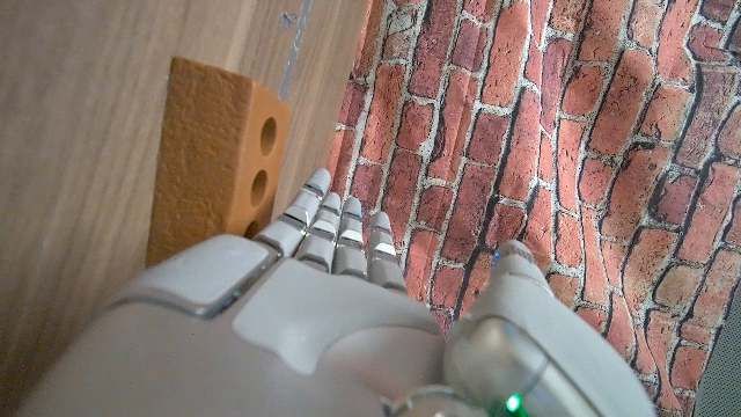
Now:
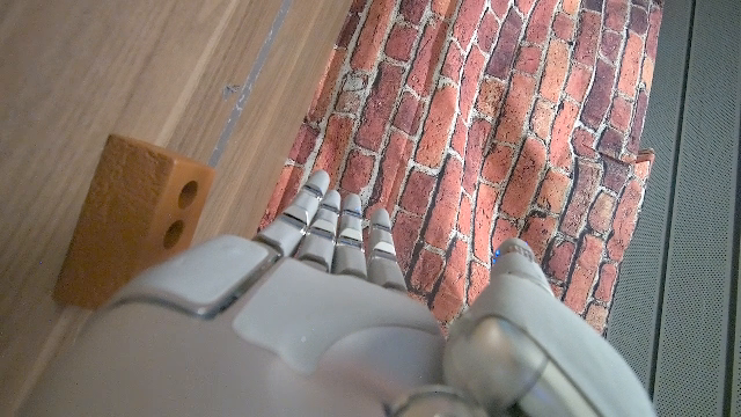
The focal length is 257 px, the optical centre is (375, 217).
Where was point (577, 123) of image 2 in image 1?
[695, 18]
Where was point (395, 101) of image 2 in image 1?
[452, 34]
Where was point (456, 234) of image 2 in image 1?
[538, 182]
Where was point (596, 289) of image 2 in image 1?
[728, 230]
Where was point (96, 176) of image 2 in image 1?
[166, 116]
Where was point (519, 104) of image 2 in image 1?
[611, 8]
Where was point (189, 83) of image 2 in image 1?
[247, 0]
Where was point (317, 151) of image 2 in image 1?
[368, 109]
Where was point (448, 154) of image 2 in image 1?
[522, 87]
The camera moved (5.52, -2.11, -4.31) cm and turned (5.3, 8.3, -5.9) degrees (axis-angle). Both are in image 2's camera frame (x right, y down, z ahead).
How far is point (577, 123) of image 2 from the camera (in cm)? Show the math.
Match in image 1: (695, 18)
Lens distortion: small, but non-square pixels can throw off triangulation
Depth ~ 65.9 cm
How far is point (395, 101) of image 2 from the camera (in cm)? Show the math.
Match in image 1: (452, 34)
Lens distortion: small, but non-square pixels can throw off triangulation
Depth ~ 57.3 cm
